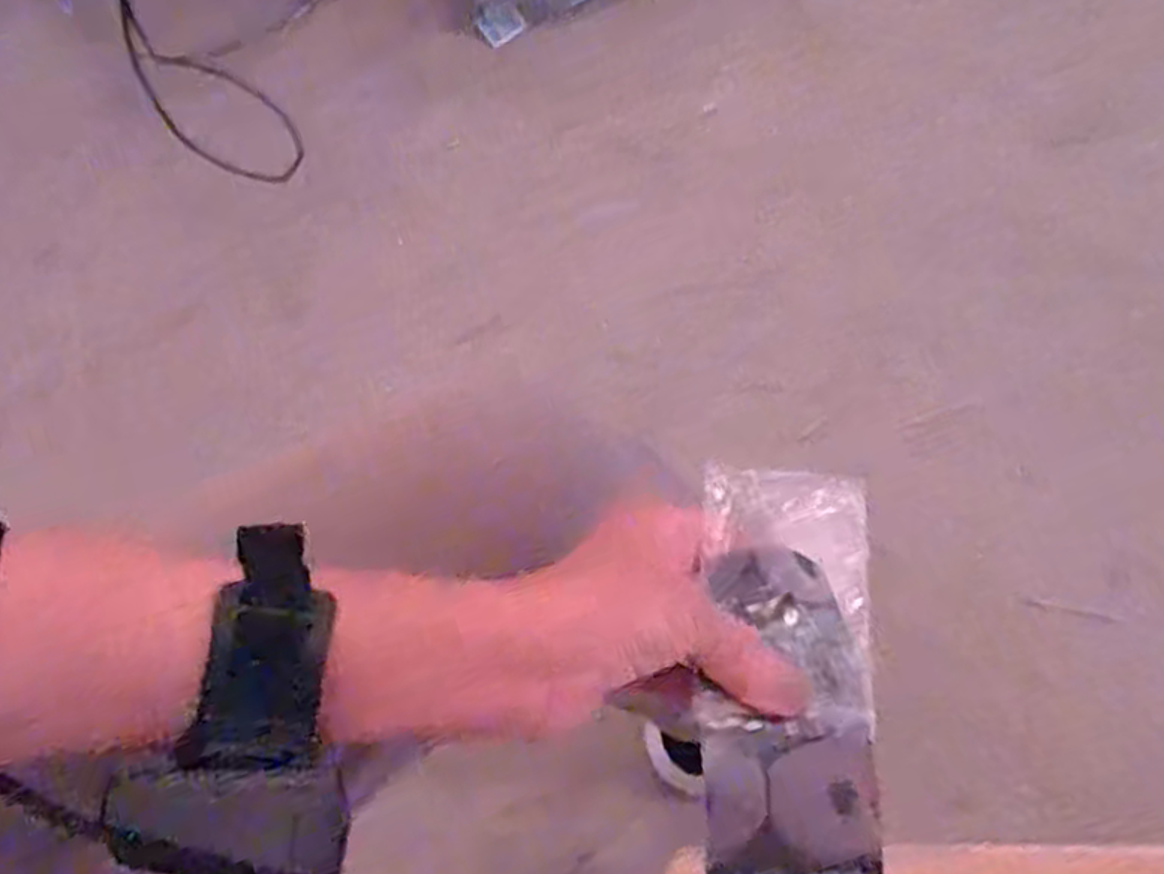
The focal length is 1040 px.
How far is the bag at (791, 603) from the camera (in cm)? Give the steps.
Opposite edges: (805, 470), (807, 733)
True size ≈ 10.2 cm
Size in the image = sqrt((807 - 805)^2 + (733 - 470)^2) = 263 px
Distance = focal length * true size / size in the image = 1040 * 10.2 / 263 = 40.3 cm
